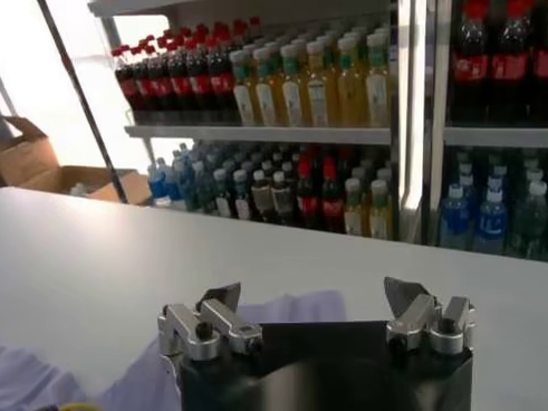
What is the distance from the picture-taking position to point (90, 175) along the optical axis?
96.84 inches

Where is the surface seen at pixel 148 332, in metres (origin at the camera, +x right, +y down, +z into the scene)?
(-0.110, 0.112, 0.336)

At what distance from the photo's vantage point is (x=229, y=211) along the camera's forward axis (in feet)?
3.949

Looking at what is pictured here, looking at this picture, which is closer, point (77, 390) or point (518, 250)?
point (77, 390)

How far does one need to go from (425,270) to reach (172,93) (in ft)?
3.213

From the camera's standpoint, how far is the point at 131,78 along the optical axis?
3.801 feet

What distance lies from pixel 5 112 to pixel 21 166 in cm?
60.5

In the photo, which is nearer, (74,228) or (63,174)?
(74,228)

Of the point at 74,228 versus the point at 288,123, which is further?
the point at 288,123

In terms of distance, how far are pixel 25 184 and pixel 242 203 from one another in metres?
1.914

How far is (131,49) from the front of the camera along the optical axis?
113.2 cm

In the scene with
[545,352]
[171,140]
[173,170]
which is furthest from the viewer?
[171,140]

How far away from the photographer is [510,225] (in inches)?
32.16

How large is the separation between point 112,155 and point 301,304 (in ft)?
7.706

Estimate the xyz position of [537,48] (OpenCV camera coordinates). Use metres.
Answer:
(0.491, -0.293, 0.650)

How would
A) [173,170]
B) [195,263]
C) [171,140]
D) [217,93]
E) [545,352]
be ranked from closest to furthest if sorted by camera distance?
[545,352] → [195,263] → [217,93] → [173,170] → [171,140]

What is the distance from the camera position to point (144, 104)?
1.190m

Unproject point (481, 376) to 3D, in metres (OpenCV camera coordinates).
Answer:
(0.139, 0.115, 0.235)

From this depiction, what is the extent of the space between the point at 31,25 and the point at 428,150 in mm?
2335

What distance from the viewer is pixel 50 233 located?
0.534 metres

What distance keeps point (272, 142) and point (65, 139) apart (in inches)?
74.15

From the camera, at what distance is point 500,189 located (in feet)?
2.646

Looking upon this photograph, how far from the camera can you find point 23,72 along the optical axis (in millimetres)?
2407
